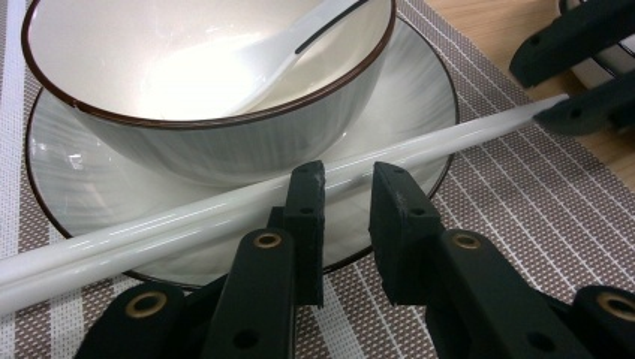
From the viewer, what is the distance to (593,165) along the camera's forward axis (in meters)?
0.16

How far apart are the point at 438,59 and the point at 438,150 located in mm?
67

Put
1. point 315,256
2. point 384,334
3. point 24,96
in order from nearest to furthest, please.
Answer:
1. point 315,256
2. point 384,334
3. point 24,96

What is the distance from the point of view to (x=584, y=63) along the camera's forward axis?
0.17 m

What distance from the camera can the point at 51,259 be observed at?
3.18 inches

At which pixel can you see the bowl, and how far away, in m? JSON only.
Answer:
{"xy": [247, 127], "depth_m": 0.078}

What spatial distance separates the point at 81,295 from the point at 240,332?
0.11 metres

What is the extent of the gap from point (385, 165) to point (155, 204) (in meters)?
0.10

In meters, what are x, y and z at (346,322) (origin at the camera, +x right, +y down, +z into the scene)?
(0.011, 0.053, 0.122)

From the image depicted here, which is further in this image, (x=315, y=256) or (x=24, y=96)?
(x=24, y=96)

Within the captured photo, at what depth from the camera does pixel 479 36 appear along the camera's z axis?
0.22 m

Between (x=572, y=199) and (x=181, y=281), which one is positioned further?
(x=572, y=199)

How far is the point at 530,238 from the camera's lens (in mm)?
142

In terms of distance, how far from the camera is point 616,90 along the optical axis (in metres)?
0.10

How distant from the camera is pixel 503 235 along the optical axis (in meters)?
0.14

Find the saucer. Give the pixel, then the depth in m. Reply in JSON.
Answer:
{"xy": [418, 83], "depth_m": 0.160}

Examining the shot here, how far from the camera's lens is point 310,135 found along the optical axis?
93mm

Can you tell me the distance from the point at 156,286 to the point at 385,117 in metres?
0.14

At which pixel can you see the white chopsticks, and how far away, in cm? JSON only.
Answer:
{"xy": [225, 205], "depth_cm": 9.4}

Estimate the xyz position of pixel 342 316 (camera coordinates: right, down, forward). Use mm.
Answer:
(9, 52, 123)

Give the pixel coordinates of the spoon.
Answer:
(292, 48)
